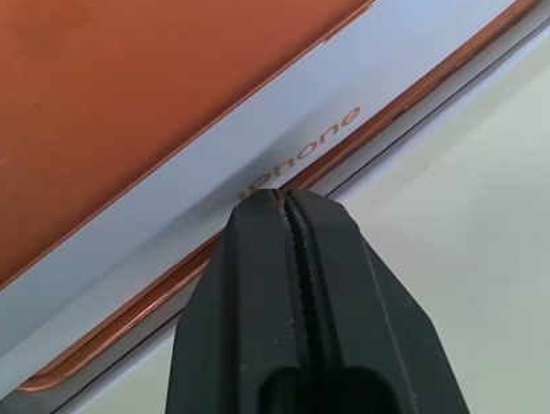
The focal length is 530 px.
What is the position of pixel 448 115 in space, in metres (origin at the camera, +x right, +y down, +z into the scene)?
(0.042, -0.022, 0.131)

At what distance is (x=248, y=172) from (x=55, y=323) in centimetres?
3.9

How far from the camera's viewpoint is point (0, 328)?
79 mm

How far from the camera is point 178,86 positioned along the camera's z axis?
88 mm

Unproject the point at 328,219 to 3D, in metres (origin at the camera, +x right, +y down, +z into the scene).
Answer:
(0.008, 0.002, 0.081)

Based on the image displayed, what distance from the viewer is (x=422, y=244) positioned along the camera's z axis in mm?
133

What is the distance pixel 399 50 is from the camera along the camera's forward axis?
88mm

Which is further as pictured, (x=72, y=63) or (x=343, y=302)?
(x=72, y=63)

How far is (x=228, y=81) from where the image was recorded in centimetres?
8.8

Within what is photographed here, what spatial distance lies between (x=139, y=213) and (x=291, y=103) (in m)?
0.03

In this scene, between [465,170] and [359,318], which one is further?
[465,170]

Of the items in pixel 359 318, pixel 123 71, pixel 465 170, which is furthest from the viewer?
pixel 465 170

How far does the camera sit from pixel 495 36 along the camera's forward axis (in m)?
0.13

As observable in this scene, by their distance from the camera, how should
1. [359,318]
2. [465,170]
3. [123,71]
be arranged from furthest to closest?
[465,170], [123,71], [359,318]

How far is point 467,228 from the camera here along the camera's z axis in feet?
0.44

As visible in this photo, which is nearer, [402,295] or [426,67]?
[402,295]

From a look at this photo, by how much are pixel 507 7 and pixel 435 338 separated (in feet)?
0.29

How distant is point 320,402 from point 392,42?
57mm

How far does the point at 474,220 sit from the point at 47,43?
10.6 centimetres

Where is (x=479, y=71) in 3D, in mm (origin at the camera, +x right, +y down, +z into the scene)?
(50, -33, 131)

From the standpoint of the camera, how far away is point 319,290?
69 millimetres

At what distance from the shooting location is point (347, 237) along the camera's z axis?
0.253 ft

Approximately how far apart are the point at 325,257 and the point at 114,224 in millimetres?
33
